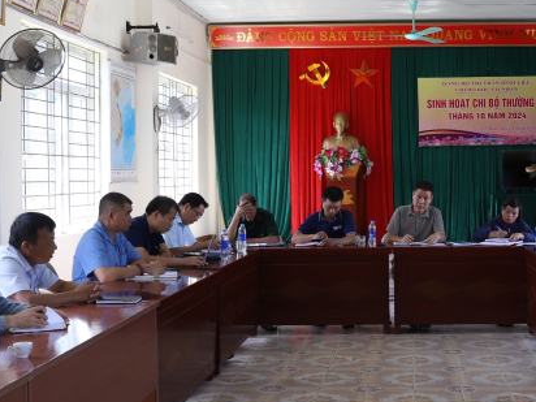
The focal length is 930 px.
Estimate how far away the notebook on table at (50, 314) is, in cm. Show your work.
Opposite edges: (9, 330), (69, 325)
Actual size ≈ 21.0 cm
Size in the image = √((69 − 9)² + (330 − 325)²) = 60 px
Distance from the camera = focal length × actual size ÷ size in the image = 930 × 21.0 ÷ 60 = 325.5 cm
